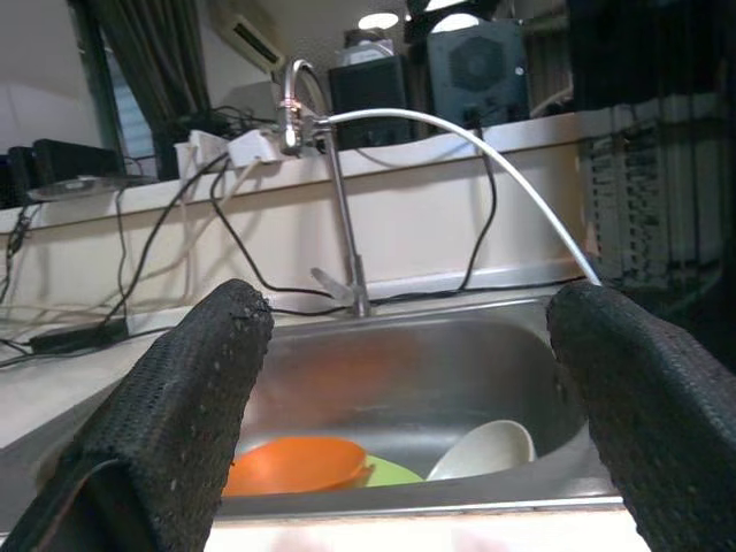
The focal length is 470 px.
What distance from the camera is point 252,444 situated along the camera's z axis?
0.627 metres

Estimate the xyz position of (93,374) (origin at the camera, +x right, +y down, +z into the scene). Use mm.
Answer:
(-350, 118, 582)

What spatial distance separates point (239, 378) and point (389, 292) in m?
0.605

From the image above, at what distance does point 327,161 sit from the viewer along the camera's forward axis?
2.111ft

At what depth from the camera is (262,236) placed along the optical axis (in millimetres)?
707

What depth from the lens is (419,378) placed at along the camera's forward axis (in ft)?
1.989

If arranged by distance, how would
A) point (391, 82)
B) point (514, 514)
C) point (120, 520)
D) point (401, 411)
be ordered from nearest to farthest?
point (120, 520) < point (514, 514) < point (401, 411) < point (391, 82)

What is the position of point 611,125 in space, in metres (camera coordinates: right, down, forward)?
(0.222, -0.143, 0.421)

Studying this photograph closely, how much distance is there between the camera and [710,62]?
274 mm

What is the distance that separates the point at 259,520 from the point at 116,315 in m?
0.612

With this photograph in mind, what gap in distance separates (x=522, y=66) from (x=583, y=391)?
0.665 m

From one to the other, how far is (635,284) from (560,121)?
0.281 metres

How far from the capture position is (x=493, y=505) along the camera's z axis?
9.30 inches

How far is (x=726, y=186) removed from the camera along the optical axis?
276 millimetres

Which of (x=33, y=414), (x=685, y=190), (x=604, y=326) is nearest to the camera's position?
(x=604, y=326)

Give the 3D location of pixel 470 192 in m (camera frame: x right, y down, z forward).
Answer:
(0.140, -0.123, 0.645)

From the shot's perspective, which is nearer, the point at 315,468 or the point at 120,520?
the point at 120,520

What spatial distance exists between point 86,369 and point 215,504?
64.1cm

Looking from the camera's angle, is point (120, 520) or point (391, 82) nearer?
point (120, 520)

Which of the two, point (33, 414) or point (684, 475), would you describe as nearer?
point (684, 475)

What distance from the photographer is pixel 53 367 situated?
0.646m

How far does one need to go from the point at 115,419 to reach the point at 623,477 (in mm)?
79

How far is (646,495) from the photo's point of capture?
2.80 inches
